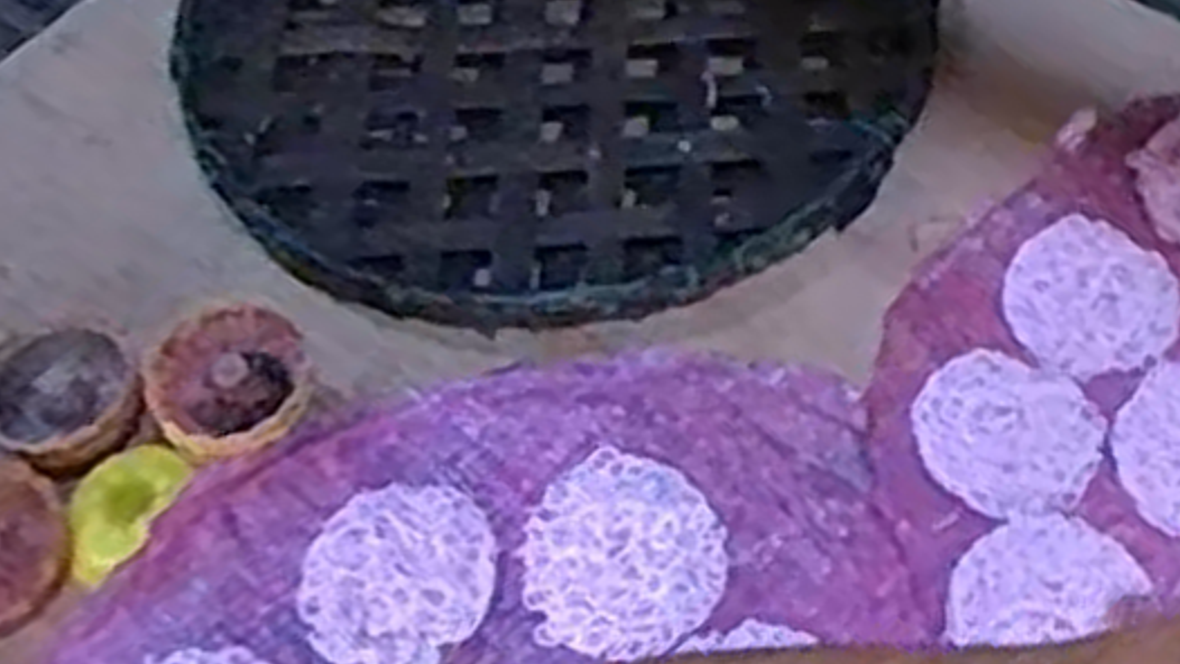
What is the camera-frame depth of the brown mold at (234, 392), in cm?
66.8
